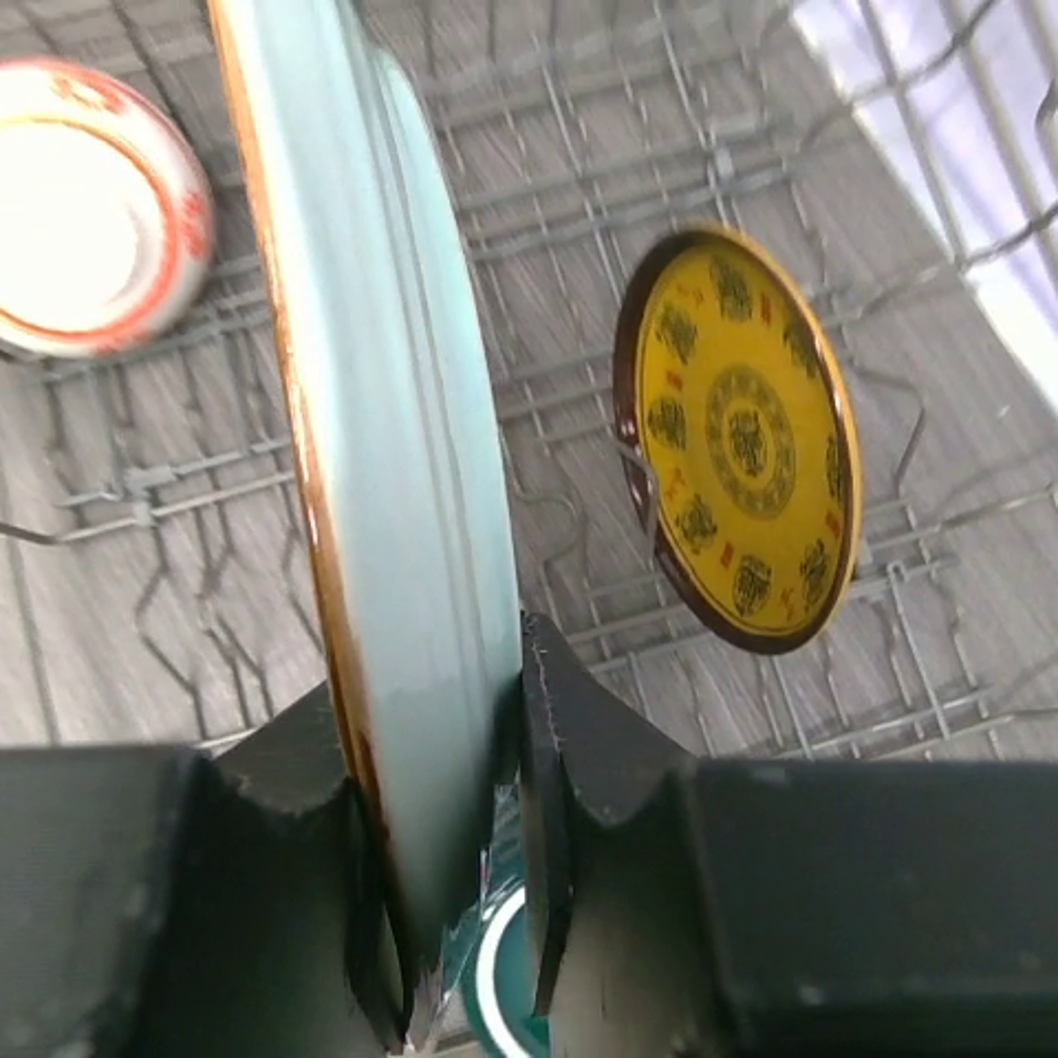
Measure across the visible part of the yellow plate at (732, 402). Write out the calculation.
True size ≈ 14.4 cm
Edge pixels: (694, 231), (782, 652)
Apparent size = √((782 − 694)² + (652 − 231)²) = 430 px
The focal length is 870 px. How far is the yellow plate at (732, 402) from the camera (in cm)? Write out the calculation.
Distance = focal length × true size ÷ apparent size = 870 × 14.4 ÷ 430 = 29.1 cm
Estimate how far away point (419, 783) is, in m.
0.084
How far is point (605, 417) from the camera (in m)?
0.380
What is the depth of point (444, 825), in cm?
8.6
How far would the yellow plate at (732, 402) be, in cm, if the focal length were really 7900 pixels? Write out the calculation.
Distance = focal length × true size ÷ apparent size = 7900 × 14.4 ÷ 430 = 264.6 cm
